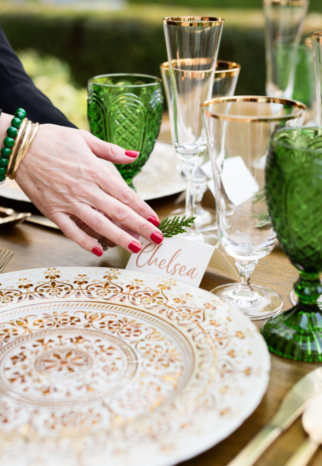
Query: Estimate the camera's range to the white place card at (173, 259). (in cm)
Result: 75.6
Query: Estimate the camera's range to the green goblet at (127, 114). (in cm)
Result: 87.5
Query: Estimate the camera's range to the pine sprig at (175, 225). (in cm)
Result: 77.0
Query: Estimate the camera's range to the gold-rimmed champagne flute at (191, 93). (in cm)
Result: 83.6
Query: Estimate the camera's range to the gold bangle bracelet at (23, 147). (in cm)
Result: 78.6
